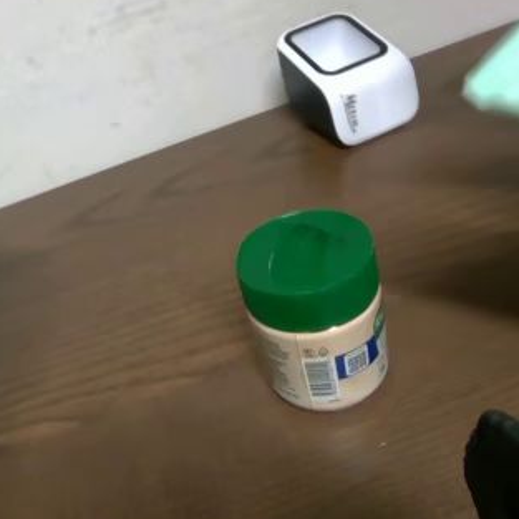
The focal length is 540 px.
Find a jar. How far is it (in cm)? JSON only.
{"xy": [307, 267], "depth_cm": 24.5}
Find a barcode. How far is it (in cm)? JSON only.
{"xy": [322, 382], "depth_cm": 26.2}
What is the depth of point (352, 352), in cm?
25.3
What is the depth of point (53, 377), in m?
0.357
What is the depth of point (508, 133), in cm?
44.5
